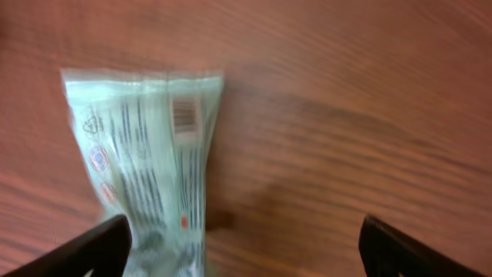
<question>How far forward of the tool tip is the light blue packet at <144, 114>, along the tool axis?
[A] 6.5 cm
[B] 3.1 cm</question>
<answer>[A] 6.5 cm</answer>
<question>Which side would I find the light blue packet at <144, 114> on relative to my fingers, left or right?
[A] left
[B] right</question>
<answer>[A] left</answer>
